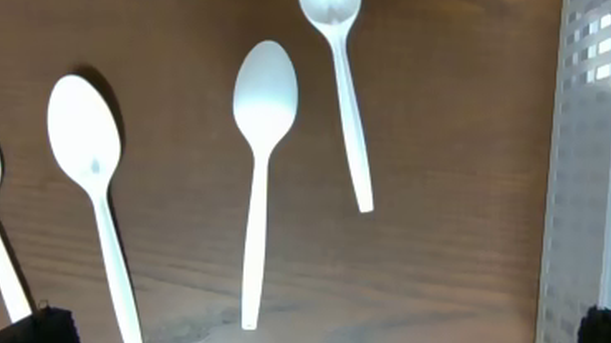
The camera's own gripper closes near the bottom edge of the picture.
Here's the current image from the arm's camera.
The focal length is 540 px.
<question>The gripper needs to line up with the white utensil handle at 125,305; what side-to-side move does that take?</question>
<answer>Left by 0.113 metres.</answer>
<question>Need the left-right offset of the white plastic spoon at 264,91 wrt the fingertips.</question>
<answer>Left by 0.033 metres.</answer>
<question>Along the gripper's forward direction, how far do the fingertips have left to the white plastic spoon at 264,91?</question>
<answer>0.227 metres.</answer>
<question>Would the gripper still be short of the white utensil handle at 125,305 after advancing 0.3 metres in the direction it points? Answer yes or no.</question>
<answer>No.</answer>
